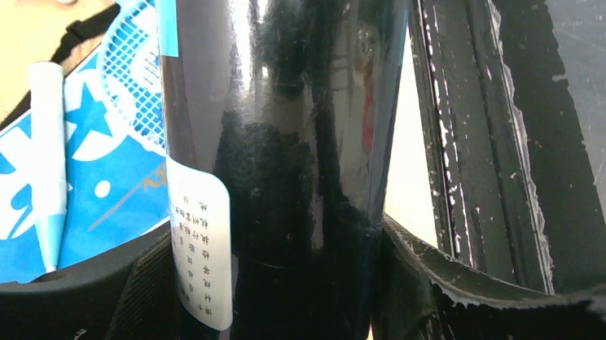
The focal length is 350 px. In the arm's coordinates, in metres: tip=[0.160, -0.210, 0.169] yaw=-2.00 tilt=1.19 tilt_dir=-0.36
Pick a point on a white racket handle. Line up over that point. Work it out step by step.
White racket handle: at (49, 178)
Spot straight below the gripper: (289, 216)
Error right in the image: about -0.256 m
Error up in the image: about 0.065 m
Image right, in the arm's axes = (cos(yaw), sin(yaw)) = (cos(-2.00), sin(-2.00)) = (-0.416, -0.909)
Image up, in the arm's axes = (-sin(yaw), cos(yaw)) = (0.909, -0.416)
Move = error right * image right + error up * image up = -0.256 * (-0.416, -0.909) + 0.065 * (0.909, -0.416) = (0.166, 0.206) m
Target = tip + move = (0.160, -0.210) + (0.166, 0.206) = (0.326, -0.004) m
Length of the move = sqrt(0.166^2 + 0.206^2) = 0.265 m
Lined up already (within 0.02 m)? 0.265 >= 0.02, so no
